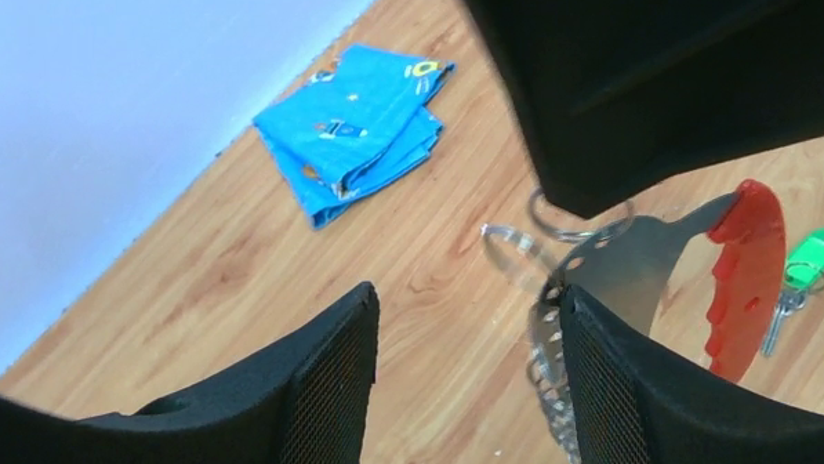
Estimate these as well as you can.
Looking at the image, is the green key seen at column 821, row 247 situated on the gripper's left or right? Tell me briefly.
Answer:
Right.
